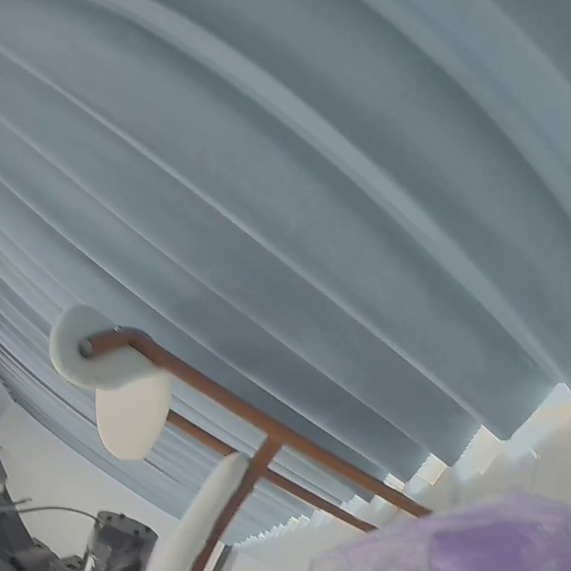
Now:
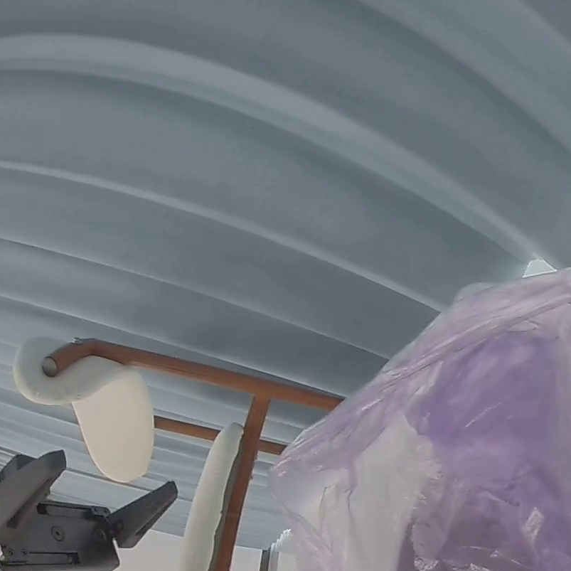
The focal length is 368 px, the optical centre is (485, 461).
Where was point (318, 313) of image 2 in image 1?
[352, 373]
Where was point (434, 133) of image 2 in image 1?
[507, 257]
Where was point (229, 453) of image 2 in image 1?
[231, 481]
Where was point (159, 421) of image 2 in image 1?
[171, 416]
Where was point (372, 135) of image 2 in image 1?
[450, 243]
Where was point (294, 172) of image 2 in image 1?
[369, 244]
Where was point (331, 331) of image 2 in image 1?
[359, 393]
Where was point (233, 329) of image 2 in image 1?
[269, 356]
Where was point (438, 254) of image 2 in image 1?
[477, 358]
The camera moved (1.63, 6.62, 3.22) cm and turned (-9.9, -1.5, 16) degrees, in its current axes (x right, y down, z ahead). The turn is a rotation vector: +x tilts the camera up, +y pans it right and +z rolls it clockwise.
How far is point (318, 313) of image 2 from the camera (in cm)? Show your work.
Same point in image 1: (352, 373)
Lens distortion: too large to triangulate
Depth by eye ~ 62.0 cm
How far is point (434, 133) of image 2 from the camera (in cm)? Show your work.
Same point in image 1: (507, 257)
Lens distortion: too large to triangulate
Depth by eye ~ 35.0 cm
